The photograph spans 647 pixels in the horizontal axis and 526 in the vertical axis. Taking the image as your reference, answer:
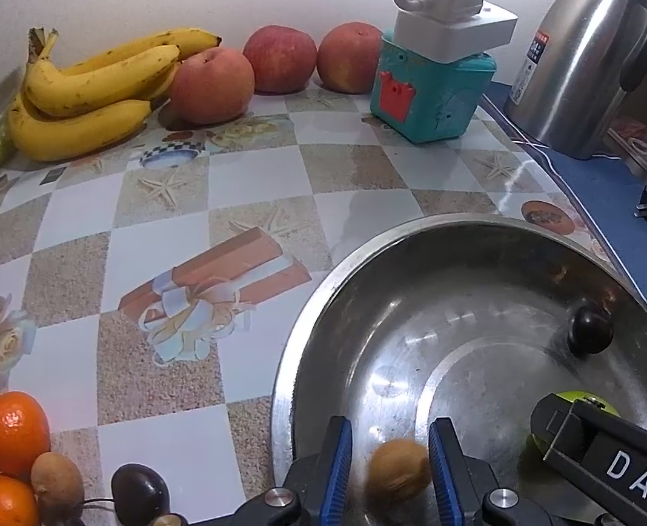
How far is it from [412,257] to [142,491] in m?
0.161

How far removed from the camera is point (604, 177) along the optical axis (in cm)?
33.0

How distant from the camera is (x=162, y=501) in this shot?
109 millimetres

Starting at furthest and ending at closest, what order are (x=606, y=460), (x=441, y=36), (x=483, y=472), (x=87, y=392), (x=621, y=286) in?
(x=441, y=36) > (x=621, y=286) > (x=87, y=392) > (x=483, y=472) > (x=606, y=460)

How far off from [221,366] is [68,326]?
3.85 inches

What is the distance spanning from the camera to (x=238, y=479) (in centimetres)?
13.0

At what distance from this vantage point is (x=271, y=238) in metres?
0.213

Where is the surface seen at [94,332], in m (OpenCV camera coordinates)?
(-0.123, 0.030, 0.168)

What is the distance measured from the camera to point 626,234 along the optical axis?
26.5 centimetres

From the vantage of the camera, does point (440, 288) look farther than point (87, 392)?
Yes

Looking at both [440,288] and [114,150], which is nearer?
[440,288]

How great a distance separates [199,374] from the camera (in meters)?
0.159

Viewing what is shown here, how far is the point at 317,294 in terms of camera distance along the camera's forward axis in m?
0.152

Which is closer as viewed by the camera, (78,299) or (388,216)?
(78,299)

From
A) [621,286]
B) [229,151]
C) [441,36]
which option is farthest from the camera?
[229,151]

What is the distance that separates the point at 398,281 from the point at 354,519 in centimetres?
11.2

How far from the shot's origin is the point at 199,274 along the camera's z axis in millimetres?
195

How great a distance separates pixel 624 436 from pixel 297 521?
7.5cm

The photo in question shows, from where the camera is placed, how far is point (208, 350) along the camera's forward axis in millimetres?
167

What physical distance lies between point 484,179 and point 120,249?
267 mm

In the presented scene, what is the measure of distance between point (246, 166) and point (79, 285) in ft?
0.446

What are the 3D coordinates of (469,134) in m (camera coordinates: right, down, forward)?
(0.135, -0.131, 0.328)

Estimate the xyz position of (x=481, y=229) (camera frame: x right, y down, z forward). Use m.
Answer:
(0.085, -0.020, 0.190)
